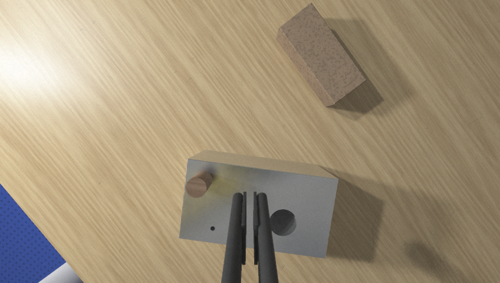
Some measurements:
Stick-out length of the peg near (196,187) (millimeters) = 23
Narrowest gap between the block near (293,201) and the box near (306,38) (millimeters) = 67
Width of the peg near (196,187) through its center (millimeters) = 16
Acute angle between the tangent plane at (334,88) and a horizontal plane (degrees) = 0
